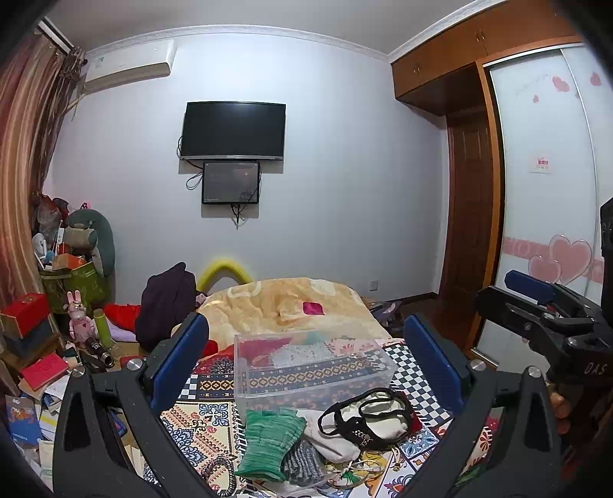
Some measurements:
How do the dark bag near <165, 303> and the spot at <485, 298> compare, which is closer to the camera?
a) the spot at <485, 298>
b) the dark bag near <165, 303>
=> a)
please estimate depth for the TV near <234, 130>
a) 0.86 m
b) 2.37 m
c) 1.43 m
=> c)
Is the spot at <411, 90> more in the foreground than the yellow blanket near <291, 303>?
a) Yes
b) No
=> b)
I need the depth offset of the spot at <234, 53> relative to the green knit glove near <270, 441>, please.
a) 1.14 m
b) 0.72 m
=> a)
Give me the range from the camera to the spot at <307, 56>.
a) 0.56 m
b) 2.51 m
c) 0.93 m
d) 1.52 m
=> d)
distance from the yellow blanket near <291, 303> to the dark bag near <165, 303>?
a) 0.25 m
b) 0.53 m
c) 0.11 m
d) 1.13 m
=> b)
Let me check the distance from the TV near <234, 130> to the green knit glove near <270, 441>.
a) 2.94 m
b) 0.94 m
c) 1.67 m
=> c)
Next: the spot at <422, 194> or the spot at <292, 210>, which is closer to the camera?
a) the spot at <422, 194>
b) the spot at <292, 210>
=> b)
